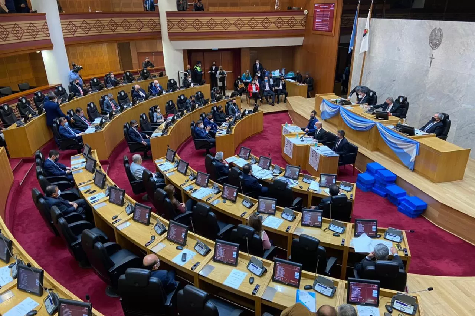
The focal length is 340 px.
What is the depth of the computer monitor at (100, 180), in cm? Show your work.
Endpoints: (100, 170), (99, 187)
Physical span ~ 34.6 cm
Apparent span = sqrt((100 - 99)**2 + (187 - 170)**2) = 17 px
Distance = focal length * physical span / apparent span = 340 * 34.6 / 17 = 692.0 cm
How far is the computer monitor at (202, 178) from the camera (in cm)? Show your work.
Endpoints: (204, 172), (200, 186)
Physical span ~ 29.3 cm
Apparent span = sqrt((204 - 200)**2 + (186 - 172)**2) = 15 px
Distance = focal length * physical span / apparent span = 340 * 29.3 / 15 = 664.1 cm
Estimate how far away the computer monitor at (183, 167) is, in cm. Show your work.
Endpoints: (184, 160), (180, 173)
Physical span ~ 30.2 cm
Apparent span = sqrt((184 - 180)**2 + (173 - 160)**2) = 14 px
Distance = focal length * physical span / apparent span = 340 * 30.2 / 14 = 733.4 cm
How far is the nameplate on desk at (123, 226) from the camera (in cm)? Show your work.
Endpoints: (117, 229), (130, 222)
Physical span ~ 23.3 cm
Apparent span = sqrt((130 - 117)**2 + (229 - 222)**2) = 15 px
Distance = focal length * physical span / apparent span = 340 * 23.3 / 15 = 528.1 cm
